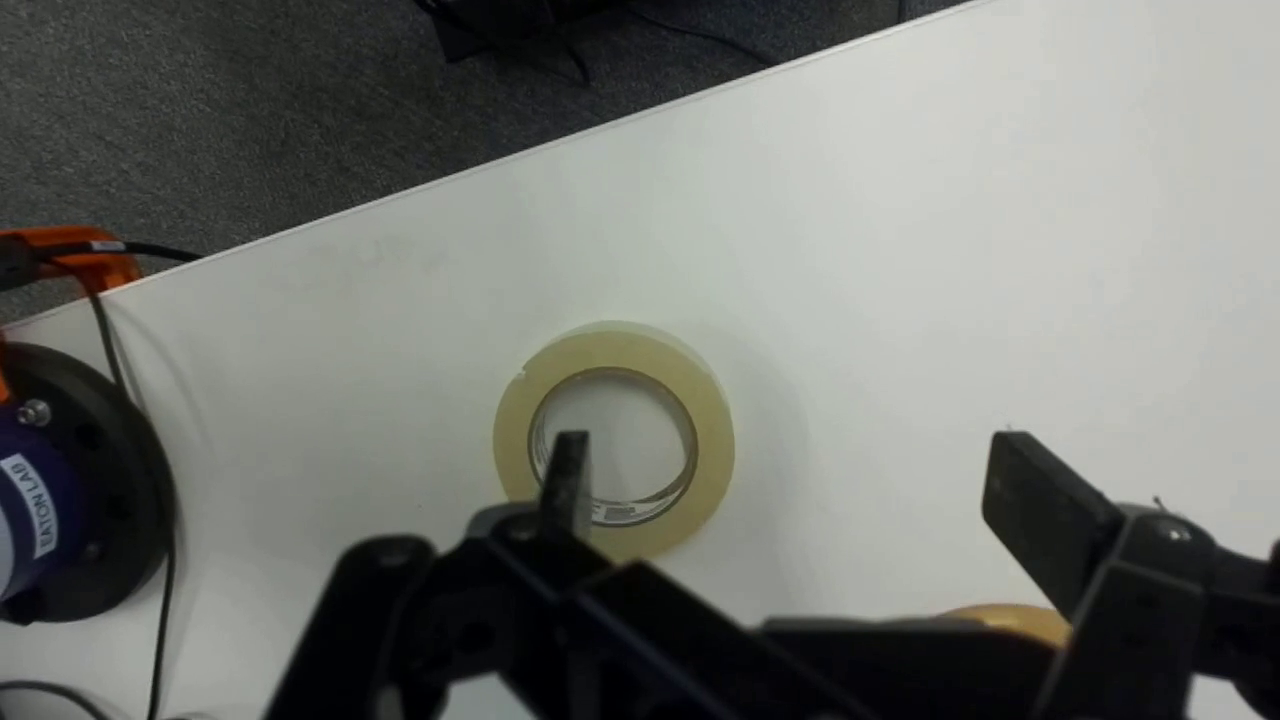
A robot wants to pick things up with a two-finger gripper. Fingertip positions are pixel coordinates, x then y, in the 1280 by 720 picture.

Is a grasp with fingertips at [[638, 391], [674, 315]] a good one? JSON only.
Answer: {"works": true}

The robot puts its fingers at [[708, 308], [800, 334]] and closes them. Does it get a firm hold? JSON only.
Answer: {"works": false, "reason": "misses"}

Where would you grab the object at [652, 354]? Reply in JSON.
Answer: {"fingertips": [[665, 442], [752, 468]]}

